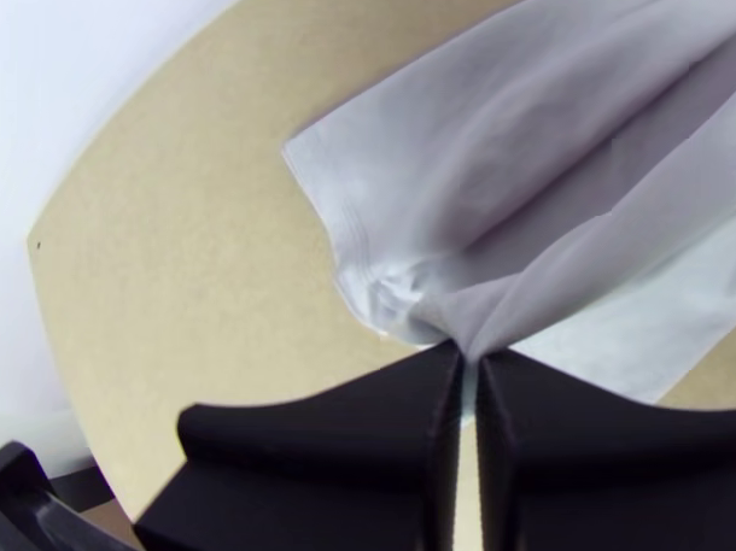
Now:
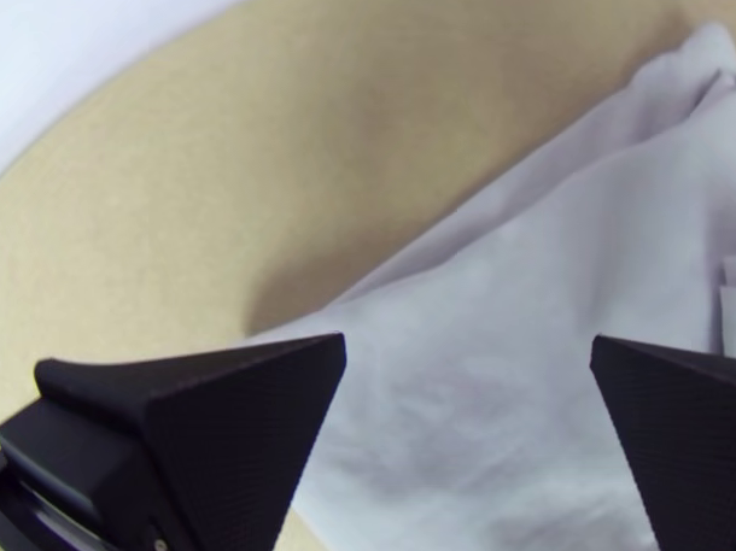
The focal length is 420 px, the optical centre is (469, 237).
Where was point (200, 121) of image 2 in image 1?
out of view
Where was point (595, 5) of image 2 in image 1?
out of view
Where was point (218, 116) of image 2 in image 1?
out of view
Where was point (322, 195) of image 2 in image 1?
out of view
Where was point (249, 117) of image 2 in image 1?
out of view
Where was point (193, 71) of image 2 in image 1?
out of view
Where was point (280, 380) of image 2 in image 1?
on the gripper
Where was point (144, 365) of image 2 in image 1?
on the gripper
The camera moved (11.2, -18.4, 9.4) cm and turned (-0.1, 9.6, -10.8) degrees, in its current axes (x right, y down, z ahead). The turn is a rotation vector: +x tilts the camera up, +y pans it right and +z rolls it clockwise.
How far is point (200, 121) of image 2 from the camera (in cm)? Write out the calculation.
Same point in image 1: out of view, so can't triangulate
Depth by eye ≈ 16.3 cm
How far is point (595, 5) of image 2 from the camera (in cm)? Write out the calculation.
Same point in image 1: out of view, so can't triangulate
Depth by eye ≈ 21.7 cm
